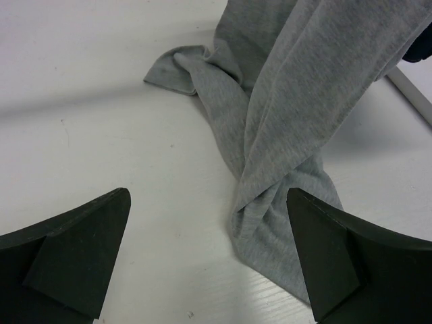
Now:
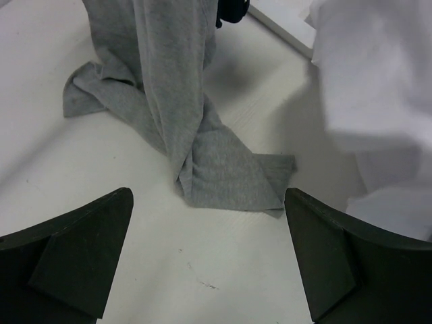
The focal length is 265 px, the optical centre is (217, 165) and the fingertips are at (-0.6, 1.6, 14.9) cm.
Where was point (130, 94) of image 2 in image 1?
[231, 89]
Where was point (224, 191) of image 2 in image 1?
[295, 262]
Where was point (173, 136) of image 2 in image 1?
[267, 152]
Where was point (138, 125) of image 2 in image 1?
[220, 125]
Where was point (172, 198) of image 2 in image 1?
[217, 233]
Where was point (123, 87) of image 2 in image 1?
[226, 78]
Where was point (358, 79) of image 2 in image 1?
out of view
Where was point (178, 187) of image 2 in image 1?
[235, 221]
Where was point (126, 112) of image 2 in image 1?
[215, 105]
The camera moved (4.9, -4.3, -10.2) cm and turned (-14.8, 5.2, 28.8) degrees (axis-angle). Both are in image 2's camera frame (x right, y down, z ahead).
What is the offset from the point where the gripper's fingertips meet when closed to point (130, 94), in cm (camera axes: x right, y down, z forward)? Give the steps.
In image 1: (231, 89)
Lens distortion: small
Corrected for the turn = (231, 89) rotated by (14.8, -5.2, -28.8) degrees = (147, 19)
Parallax in y = 19 - 94 = -75 px
Pixels from centre = 19 - 165 = -146 px
Depth = (focal length * move down - pixels from centre * move ahead) / parallax = (265 * (-4.3) - (-146) * (-10.2)) / (-75) = (-1139.5 - 1489.2) / (-75) = -2628.7 / (-75) = 35.0 cm
Right of the camera = (x - centre x) * depth / focal length = (130 - 217) * 35.0 / 265 = -11.5 cm
Down from the camera = (y - centre y) * depth / focal length = (94 - 165) * 35.0 / 265 = -9.4 cm
Offset = (right, down, depth) - fingertips = (-11.5, -9.4, 35.0) - (-0.6, 1.6, 14.9) = (-10.9, -11.0, 20.1) cm
Between the fingers? no
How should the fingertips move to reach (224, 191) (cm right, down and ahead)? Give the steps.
In image 1: (295, 262)
Lens distortion: small
Corrected for the turn = (295, 262) rotated by (14.8, -5.2, -28.8) degrees = (286, 151)
Parallax in x = 286 - 224 = 62 px
Pixels from centre = 286 - 217 = 69 px
Depth = (focal length * move right - pixels from centre * move ahead) / parallax = (265 * 4.9 - 69 * (-10.2)) / 62 = (1298.5 - (-703.8)) / 62 = 2002.3 / 62 = 32.3 cm
Right of the camera = (x - centre x) * depth / focal length = (224 - 217) * 32.3 / 265 = 0.9 cm
Down from the camera = (y - centre y) * depth / focal length = (191 - 165) * 32.3 / 265 = 3.2 cm
Offset = (right, down, depth) - fingertips = (0.9, 3.2, 32.3) - (-0.6, 1.6, 14.9) = (1.5, 1.6, 17.4) cm
Between the fingers? no
